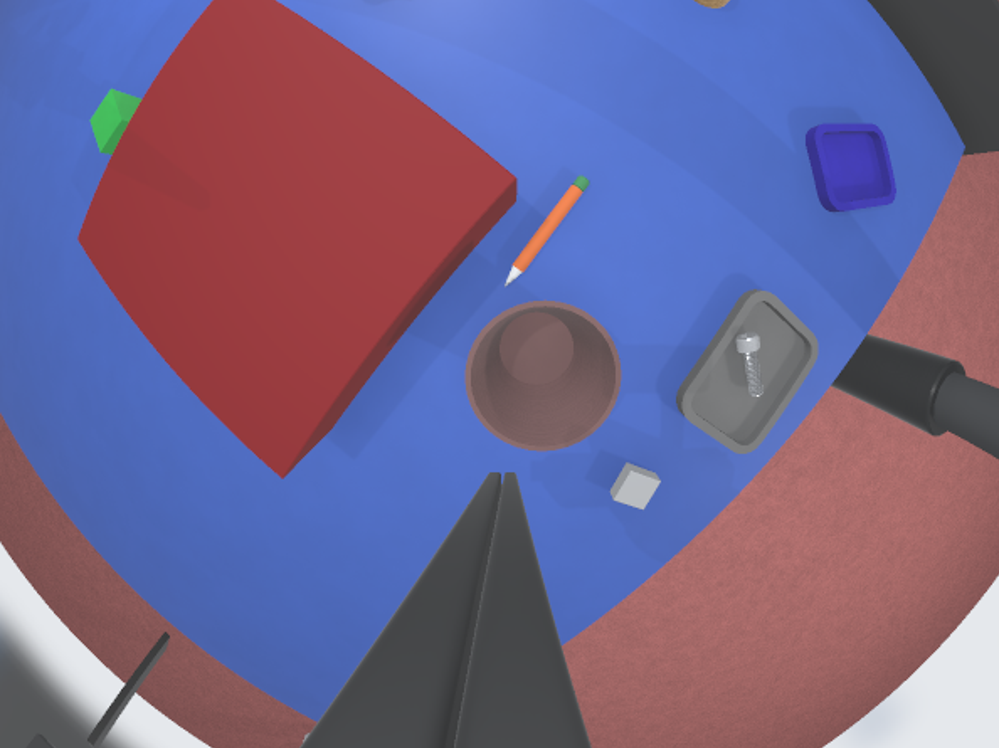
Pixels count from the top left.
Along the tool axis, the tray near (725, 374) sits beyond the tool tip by 19.4 centimetres.
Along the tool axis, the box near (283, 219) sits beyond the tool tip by 9.7 centimetres.
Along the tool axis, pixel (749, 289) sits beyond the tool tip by 19.9 centimetres.
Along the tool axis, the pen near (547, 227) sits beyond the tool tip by 18.1 centimetres.
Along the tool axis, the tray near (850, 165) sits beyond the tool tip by 20.3 centimetres.
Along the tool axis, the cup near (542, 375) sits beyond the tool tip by 18.5 centimetres.
